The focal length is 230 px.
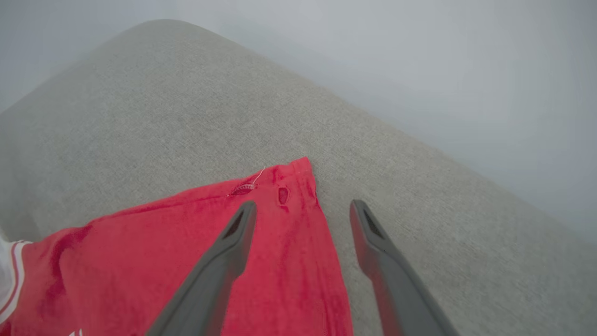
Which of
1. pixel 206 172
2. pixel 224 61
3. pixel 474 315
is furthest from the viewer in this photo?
pixel 224 61

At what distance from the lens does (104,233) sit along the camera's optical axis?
198 millimetres

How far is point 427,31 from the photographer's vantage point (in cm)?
26.6

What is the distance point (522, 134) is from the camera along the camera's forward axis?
281 mm

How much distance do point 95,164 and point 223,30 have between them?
15.06 inches

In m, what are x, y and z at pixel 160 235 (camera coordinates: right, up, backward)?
(-0.120, -0.061, -0.201)

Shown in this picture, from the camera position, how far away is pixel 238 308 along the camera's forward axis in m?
0.170

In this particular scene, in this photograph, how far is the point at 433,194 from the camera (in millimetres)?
217

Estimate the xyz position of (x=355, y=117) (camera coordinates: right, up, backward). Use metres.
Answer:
(0.068, 0.057, -0.271)

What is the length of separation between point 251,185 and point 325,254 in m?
0.091

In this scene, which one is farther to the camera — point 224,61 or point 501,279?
point 224,61

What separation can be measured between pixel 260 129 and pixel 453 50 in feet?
0.797

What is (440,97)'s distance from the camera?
312mm

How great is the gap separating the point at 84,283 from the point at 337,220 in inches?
8.22

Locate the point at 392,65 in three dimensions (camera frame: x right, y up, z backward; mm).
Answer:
(134, 143, -323)

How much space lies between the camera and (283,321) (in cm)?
16.6

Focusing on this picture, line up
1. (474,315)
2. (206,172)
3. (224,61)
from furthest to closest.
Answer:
(224,61)
(206,172)
(474,315)

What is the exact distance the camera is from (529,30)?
208 mm

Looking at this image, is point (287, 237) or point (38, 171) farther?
point (38, 171)

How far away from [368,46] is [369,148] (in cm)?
17.3

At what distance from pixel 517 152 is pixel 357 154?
0.241 m

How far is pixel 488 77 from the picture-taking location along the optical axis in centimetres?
26.1

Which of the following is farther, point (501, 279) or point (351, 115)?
point (351, 115)
